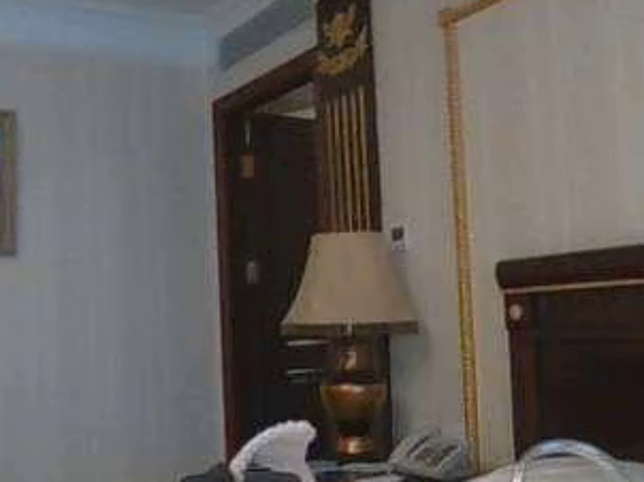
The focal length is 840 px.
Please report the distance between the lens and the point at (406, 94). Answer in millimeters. 2912 mm
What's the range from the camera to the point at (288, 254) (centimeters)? 384.6 cm
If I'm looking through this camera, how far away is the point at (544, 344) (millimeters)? 2353 mm
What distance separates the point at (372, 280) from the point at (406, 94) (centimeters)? 67.7 cm
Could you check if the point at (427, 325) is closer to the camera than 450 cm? yes
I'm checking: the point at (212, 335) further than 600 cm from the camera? no
